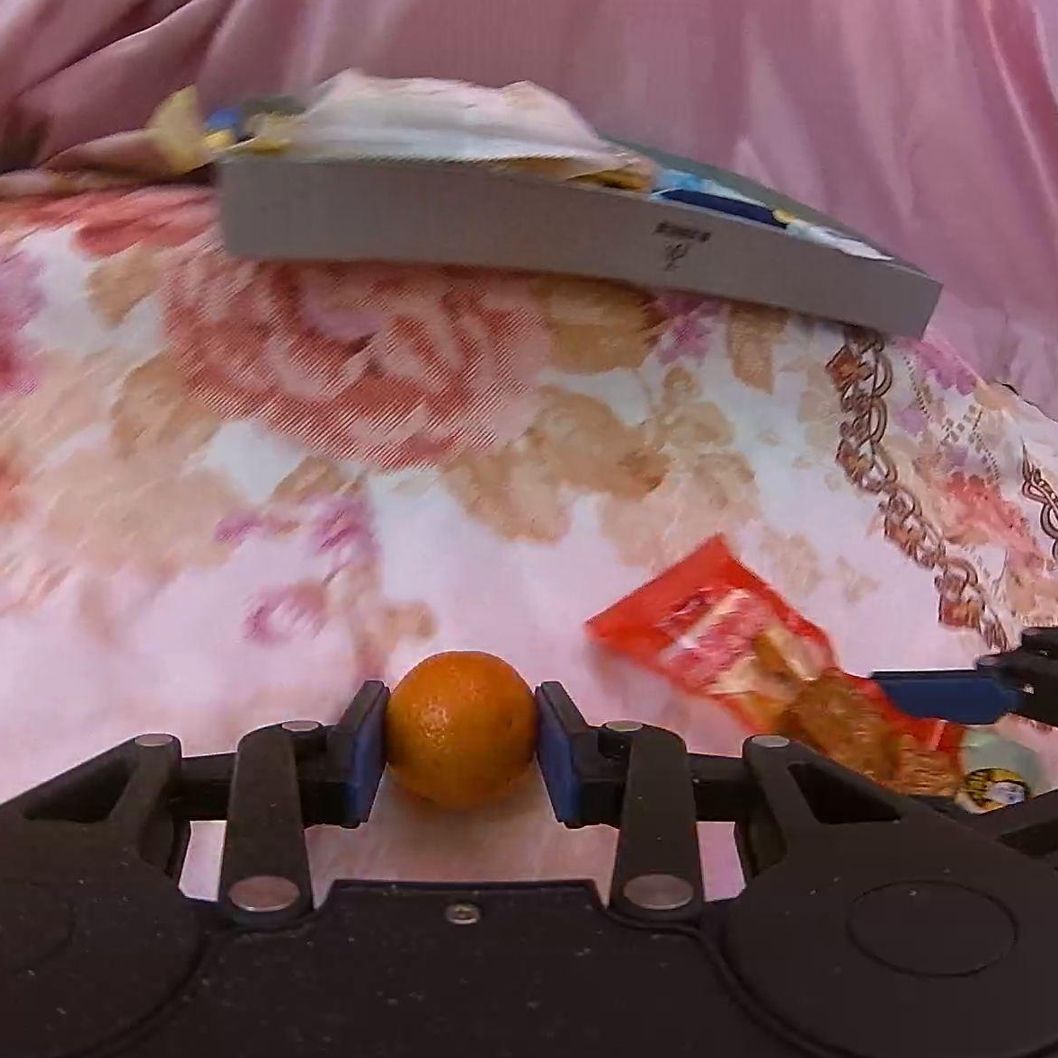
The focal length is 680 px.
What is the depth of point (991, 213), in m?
0.44
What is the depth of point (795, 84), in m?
0.45
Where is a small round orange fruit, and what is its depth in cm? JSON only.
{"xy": [458, 726], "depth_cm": 12.7}
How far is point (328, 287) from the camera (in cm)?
22.8
